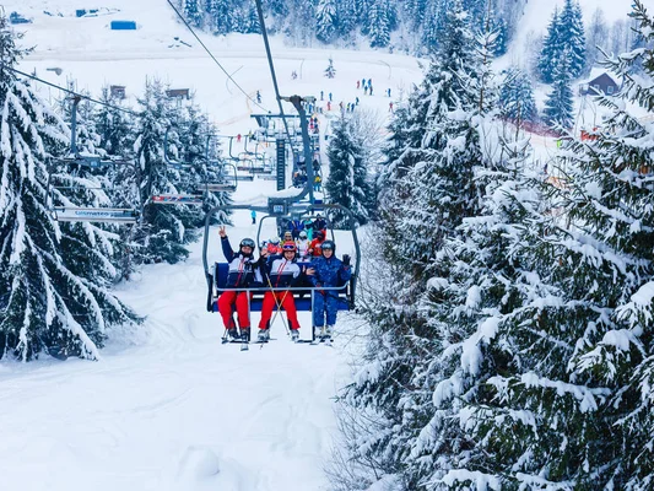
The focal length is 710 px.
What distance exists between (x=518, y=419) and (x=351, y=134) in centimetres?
3626

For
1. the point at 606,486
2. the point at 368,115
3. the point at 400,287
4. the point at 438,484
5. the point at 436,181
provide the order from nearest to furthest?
1. the point at 606,486
2. the point at 438,484
3. the point at 436,181
4. the point at 400,287
5. the point at 368,115

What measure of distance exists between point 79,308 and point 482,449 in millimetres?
16688

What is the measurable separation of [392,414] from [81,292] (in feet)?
37.5

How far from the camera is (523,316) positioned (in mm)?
9139

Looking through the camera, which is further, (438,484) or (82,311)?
(82,311)

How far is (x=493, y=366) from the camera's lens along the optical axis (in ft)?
39.3

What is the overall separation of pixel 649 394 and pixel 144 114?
3246 cm

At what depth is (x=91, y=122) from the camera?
38.4 metres

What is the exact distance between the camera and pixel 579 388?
852 cm

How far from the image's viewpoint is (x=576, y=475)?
8.71 m

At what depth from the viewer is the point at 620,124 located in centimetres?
897

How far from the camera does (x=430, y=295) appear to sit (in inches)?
530

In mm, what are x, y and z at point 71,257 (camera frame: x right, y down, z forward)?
(-8243, 376, 22907)

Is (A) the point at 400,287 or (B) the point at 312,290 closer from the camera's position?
(B) the point at 312,290

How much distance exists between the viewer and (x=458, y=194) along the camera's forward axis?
1362cm

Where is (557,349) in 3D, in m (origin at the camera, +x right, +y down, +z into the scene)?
(2.99, 1.34, 9.10)

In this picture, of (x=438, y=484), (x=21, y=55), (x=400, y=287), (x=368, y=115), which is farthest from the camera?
(x=368, y=115)

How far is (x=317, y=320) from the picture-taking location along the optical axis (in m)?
12.5

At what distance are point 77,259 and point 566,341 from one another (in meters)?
18.1

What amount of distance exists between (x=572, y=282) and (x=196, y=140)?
3707 centimetres

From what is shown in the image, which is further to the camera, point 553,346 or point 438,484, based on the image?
point 438,484

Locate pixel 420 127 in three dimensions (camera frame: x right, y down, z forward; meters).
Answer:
(3.58, -4.54, 27.00)
